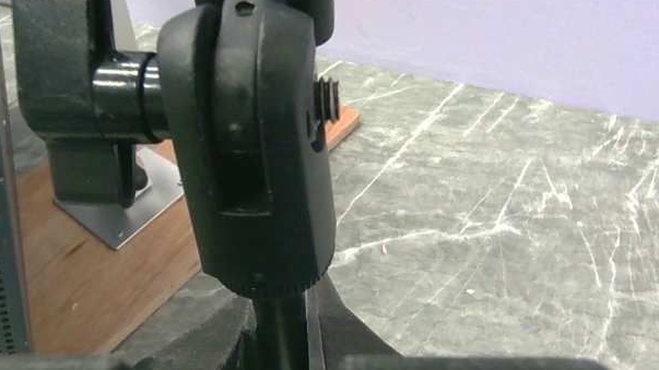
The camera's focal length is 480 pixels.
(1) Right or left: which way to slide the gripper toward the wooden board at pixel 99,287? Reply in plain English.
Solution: Left for the wooden board at pixel 99,287.
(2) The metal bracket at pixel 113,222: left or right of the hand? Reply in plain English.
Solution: Left for the metal bracket at pixel 113,222.
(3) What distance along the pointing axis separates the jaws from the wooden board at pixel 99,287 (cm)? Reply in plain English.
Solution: Approximately 12.2cm.
